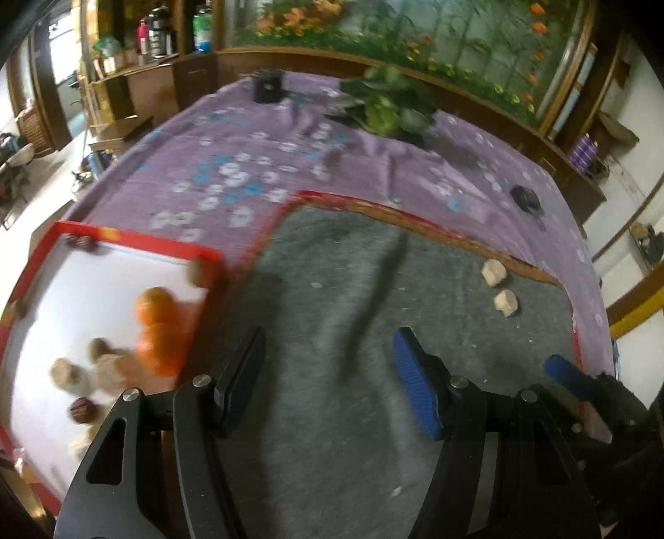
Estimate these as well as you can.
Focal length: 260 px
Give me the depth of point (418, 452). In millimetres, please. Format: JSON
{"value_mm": 138}
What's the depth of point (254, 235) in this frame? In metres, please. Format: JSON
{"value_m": 0.228}
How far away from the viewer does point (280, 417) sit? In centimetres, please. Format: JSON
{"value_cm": 14.3}
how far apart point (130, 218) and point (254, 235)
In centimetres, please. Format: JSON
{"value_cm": 15.7}
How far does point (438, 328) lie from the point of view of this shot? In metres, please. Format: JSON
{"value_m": 0.196}
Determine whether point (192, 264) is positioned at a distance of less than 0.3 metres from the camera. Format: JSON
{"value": true}
